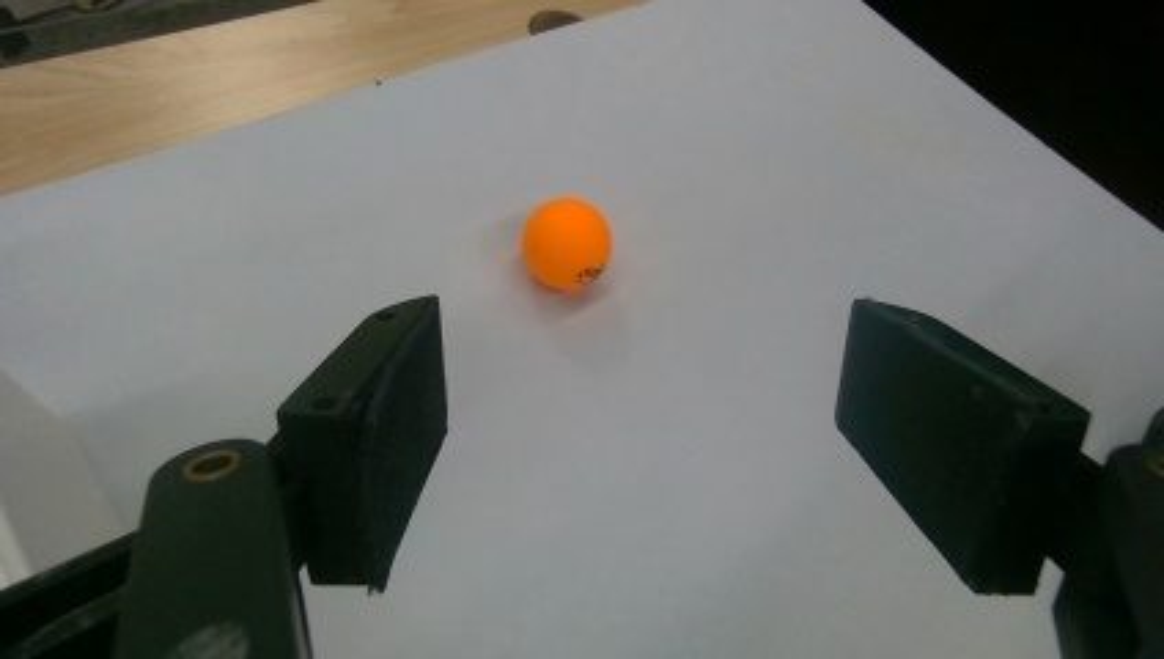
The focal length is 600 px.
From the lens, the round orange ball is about 25.2 cm away.
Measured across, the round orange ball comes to 4.0 cm.
